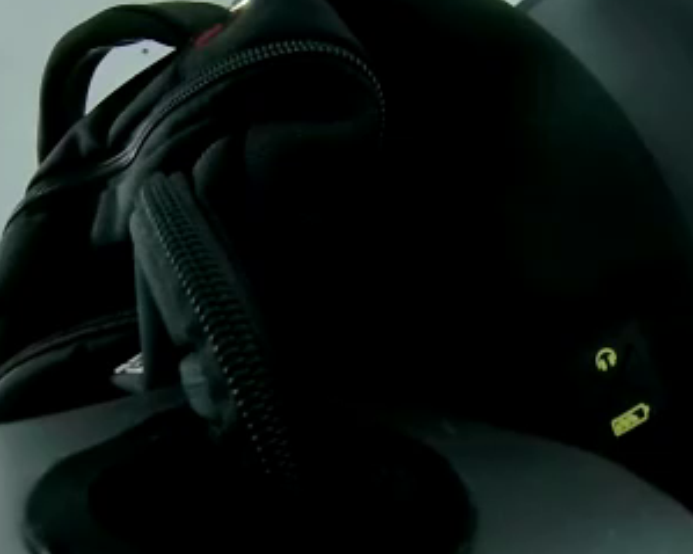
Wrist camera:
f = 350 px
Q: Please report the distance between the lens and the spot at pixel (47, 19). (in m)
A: That's 1.29 meters.
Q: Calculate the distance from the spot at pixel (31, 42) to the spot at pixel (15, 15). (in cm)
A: Looks like 25 centimeters.
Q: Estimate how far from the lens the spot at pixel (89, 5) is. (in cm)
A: Roughly 141 centimeters.
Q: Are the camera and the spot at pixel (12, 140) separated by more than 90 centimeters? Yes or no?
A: yes
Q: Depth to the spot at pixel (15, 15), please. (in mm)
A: Estimated at 1104 millimeters.
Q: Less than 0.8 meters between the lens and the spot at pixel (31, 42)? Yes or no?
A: no
